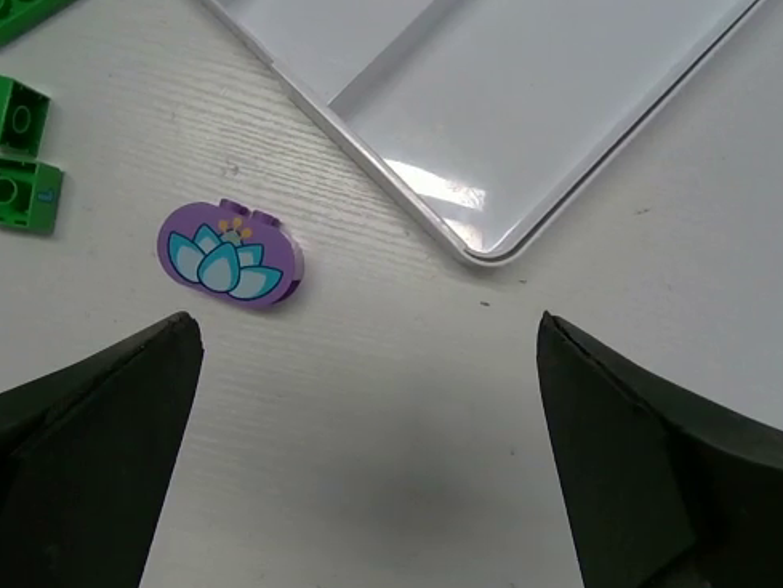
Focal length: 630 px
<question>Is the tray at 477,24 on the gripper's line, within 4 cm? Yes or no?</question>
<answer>no</answer>
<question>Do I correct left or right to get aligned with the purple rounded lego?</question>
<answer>left</answer>
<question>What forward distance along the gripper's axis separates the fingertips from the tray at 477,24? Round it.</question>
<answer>21 cm</answer>
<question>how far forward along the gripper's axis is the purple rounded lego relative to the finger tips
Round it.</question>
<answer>10 cm</answer>
